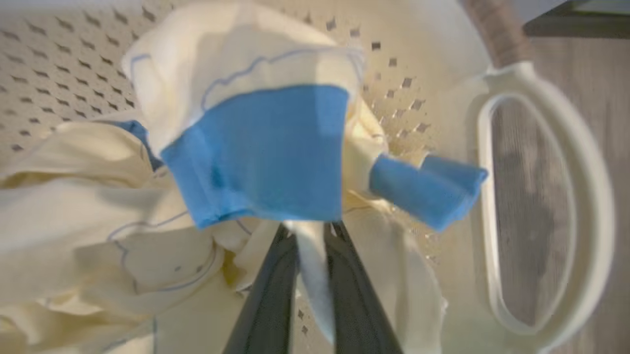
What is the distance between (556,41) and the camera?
0.357m
